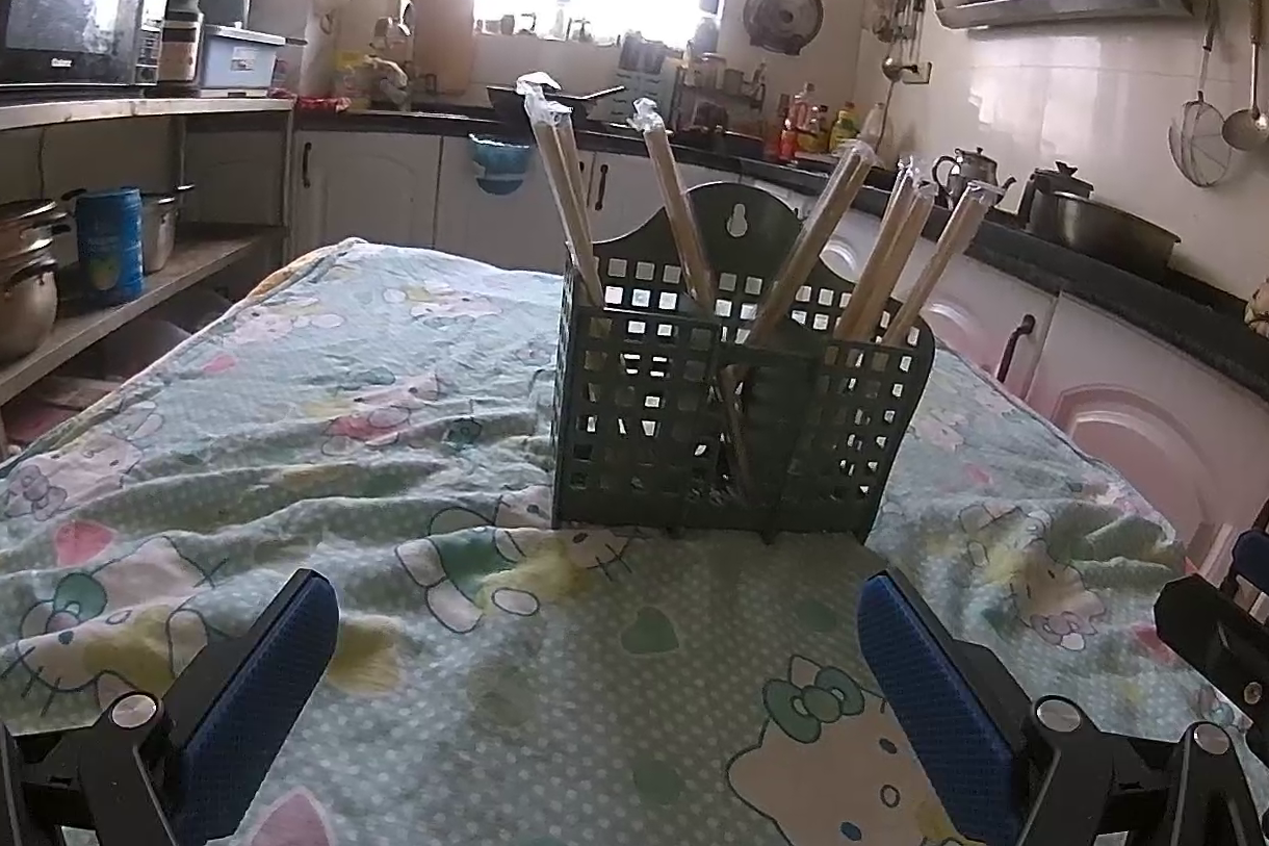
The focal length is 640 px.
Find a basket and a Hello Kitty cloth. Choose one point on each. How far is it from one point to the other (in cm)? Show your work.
Basket: pixel (644, 452), depth ≈ 28.7 cm
Hello Kitty cloth: pixel (597, 790), depth ≈ 16.9 cm
Gap in the image plane ≈ 9.8 cm
Depth gap = 28.7 - 16.9 = 11.8 cm
Total distance = √(gap in the image plane² + depth gap²) = √(9.8² + 11.8²) = 15.3 cm
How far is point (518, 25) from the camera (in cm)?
197.3
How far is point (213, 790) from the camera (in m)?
0.06
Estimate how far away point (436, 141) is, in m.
1.57
